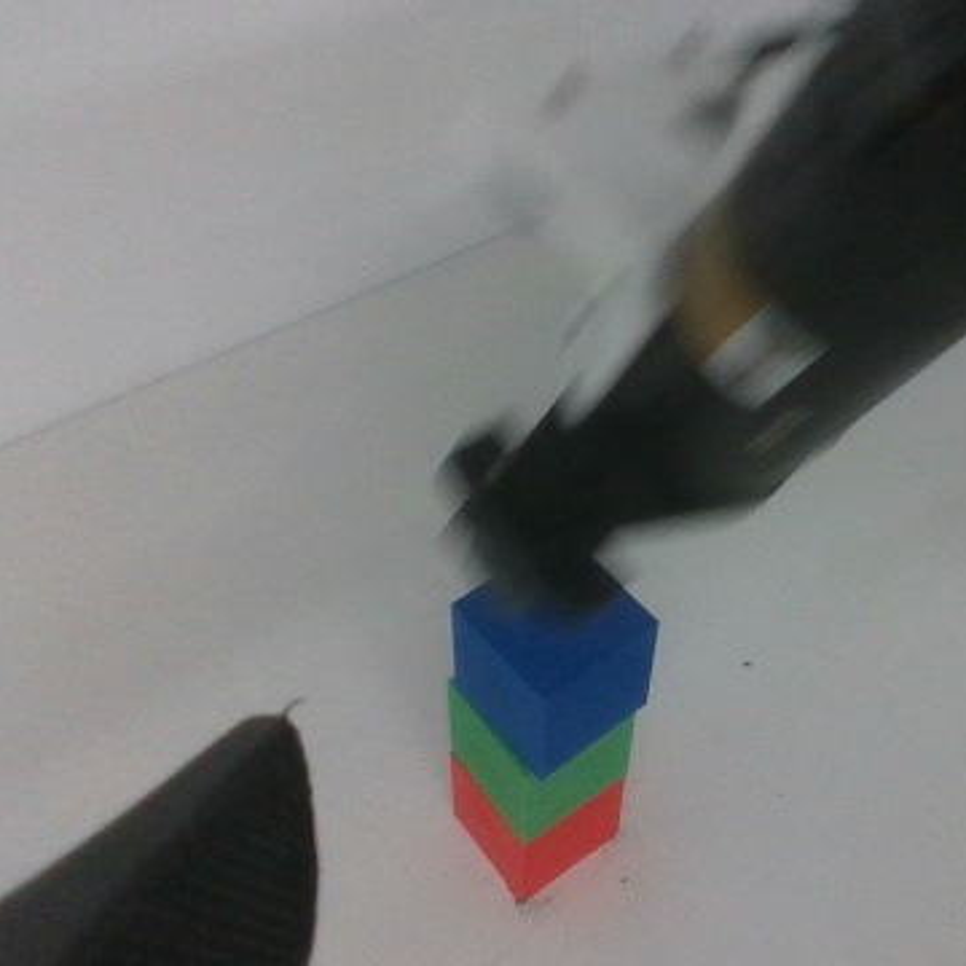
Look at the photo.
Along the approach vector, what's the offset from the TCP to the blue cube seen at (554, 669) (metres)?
0.25 m

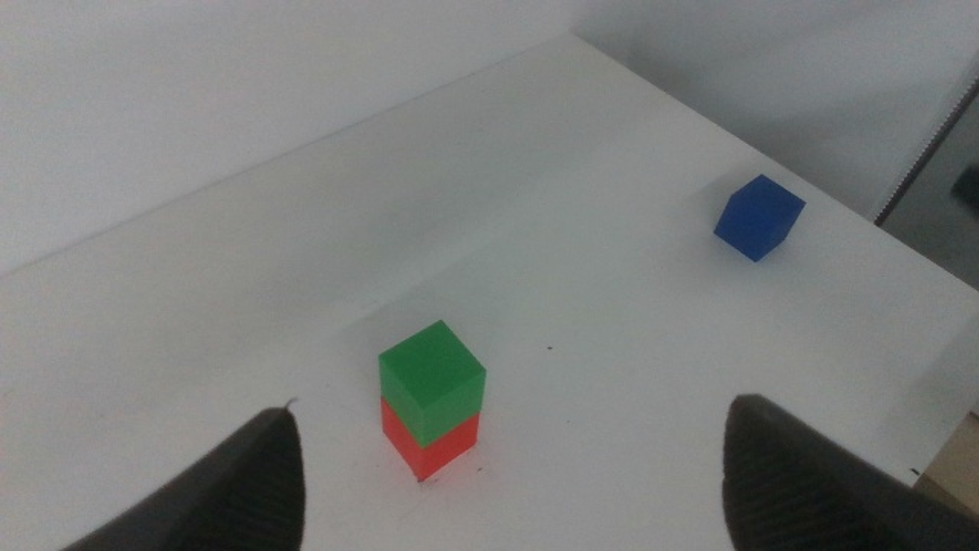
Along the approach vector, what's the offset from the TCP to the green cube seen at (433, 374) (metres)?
0.28 m

